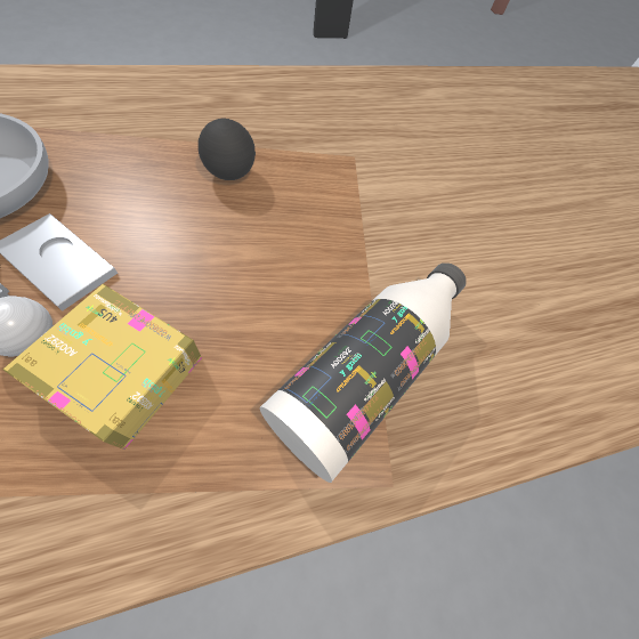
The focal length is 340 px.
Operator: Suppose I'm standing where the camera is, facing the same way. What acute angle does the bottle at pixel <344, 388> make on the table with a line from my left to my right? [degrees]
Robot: 47
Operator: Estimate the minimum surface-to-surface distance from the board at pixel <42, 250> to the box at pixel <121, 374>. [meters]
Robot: 0.029
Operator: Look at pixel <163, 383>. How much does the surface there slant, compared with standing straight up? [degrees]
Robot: 1
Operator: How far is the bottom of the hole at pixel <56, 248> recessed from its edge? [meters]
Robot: 0.004
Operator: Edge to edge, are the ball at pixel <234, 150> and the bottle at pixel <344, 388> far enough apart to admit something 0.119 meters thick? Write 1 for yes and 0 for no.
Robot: 1
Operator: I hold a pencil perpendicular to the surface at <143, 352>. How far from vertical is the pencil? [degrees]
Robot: 0
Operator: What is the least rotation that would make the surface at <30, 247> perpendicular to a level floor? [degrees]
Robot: 90
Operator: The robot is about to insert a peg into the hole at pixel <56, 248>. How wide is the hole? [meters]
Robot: 0.026
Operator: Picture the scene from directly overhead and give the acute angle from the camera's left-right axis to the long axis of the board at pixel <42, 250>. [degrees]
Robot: 38
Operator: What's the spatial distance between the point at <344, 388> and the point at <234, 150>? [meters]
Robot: 0.255
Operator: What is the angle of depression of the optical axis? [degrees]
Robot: 61
